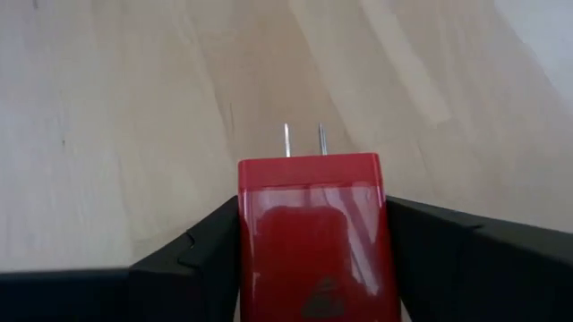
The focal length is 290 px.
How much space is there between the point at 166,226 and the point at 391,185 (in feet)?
0.299

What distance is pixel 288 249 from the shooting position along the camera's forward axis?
8.4 centimetres

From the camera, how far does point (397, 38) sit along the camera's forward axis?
137 millimetres

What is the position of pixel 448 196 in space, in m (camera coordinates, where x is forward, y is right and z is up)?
(0.115, 0.065, -0.014)

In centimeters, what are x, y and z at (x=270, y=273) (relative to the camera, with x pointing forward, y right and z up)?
(8.2, -0.4, -3.2)

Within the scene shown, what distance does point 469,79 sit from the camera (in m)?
0.130

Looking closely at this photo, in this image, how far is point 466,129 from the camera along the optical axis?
0.404 feet

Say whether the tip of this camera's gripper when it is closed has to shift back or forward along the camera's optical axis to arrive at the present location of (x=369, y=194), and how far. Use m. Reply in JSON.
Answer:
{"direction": "back", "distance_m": 0.020}

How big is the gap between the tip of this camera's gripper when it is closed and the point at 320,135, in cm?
3.3

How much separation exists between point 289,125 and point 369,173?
0.155 ft

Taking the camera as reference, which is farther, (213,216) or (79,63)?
(79,63)

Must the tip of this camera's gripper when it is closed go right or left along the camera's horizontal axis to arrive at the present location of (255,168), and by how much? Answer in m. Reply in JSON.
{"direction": "left", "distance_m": 0.020}

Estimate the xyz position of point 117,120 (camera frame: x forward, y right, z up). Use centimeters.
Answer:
(12.9, -7.5, 1.8)

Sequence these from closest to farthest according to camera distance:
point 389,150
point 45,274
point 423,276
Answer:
point 45,274 < point 423,276 < point 389,150

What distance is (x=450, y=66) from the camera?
132 millimetres

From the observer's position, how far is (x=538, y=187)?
0.376 ft

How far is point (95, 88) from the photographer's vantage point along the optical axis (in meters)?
0.135

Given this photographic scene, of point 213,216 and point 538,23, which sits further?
point 538,23

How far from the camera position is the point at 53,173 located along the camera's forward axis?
0.123 meters

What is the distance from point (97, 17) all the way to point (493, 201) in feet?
0.663

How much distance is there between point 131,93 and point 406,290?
5.31 inches

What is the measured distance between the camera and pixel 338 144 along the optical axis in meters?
0.123

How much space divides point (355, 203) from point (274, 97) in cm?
6.4

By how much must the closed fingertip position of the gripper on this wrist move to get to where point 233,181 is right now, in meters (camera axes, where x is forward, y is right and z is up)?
(0.010, -0.032, 0.010)

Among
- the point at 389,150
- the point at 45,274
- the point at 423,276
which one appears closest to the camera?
the point at 45,274

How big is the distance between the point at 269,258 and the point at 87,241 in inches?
3.15

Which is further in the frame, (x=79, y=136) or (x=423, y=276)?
(x=79, y=136)
